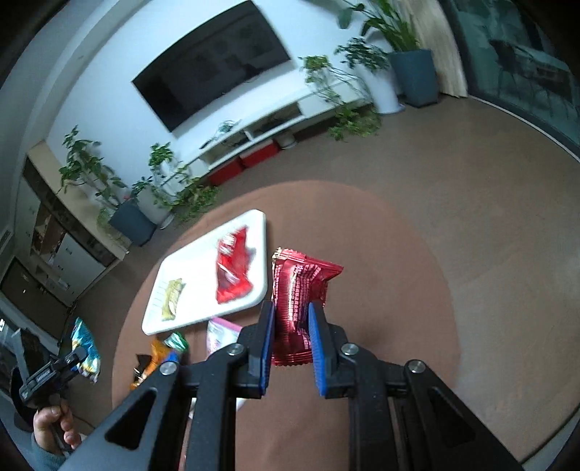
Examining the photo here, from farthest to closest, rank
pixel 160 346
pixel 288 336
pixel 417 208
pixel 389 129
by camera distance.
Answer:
pixel 389 129, pixel 417 208, pixel 160 346, pixel 288 336

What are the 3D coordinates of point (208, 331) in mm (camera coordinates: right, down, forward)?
(-125, 122, 305)

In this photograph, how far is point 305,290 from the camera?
120 mm

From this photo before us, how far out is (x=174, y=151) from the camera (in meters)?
2.01

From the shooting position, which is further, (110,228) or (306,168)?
(110,228)

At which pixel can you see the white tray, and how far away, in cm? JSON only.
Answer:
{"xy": [196, 264], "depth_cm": 44.8}

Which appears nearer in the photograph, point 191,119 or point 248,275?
point 248,275

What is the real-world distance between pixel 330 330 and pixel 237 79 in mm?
2316

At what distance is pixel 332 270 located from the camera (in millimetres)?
125

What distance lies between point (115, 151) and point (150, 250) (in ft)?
4.33

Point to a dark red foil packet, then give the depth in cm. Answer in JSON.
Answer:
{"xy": [297, 297], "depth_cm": 11.8}

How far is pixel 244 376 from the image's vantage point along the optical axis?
71mm

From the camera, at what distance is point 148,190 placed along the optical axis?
2.06m

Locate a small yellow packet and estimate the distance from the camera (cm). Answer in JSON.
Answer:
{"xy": [172, 293], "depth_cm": 40.4}

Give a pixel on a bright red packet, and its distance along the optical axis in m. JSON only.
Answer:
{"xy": [232, 268], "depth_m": 0.334}

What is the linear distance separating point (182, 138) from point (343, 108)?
5.447 ft

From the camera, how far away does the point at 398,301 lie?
21.3cm

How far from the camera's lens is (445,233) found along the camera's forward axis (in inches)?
31.62

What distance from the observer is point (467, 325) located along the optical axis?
21.85 inches

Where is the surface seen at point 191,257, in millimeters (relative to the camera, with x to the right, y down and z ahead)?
(-229, 15, 474)

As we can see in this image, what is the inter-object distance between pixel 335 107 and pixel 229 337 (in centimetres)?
202.2
